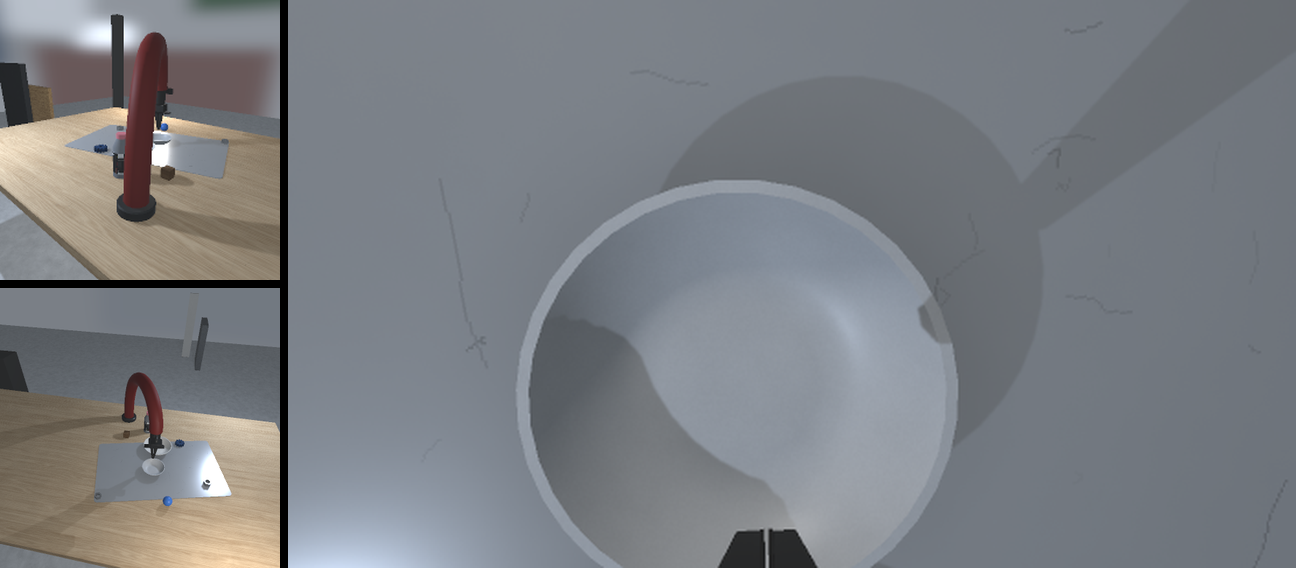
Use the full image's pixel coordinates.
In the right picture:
the bowl at column 735, row 387 depth along approach from fingertips	6 centimetres.
horizontal and vertical gripper correction for the bowl at column 735, row 387	Left by 1 centimetre, then up by 2 centimetres.
